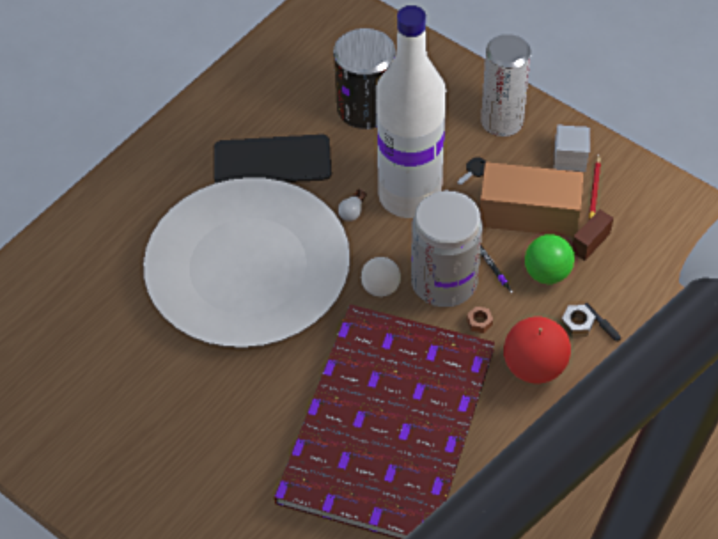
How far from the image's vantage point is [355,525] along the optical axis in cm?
146.6

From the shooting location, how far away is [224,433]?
1.532 metres

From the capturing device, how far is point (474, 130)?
1762 millimetres

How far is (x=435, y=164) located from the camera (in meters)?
1.622

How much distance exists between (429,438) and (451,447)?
2.5 cm

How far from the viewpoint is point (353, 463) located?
148.8cm

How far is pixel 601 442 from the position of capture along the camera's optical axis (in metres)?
0.845

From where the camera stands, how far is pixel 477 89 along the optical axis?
1.800 m

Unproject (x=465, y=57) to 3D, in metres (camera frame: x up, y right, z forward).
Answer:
(0.275, 0.138, 1.831)

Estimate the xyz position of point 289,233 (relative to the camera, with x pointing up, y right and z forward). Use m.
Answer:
(0.043, -0.081, 1.675)

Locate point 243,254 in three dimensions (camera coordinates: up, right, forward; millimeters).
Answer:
(18, -134, 1659)

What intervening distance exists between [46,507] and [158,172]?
44.8cm

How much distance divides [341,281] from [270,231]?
117 mm

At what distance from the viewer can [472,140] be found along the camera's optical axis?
5.750 ft

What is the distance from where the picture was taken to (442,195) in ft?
5.065
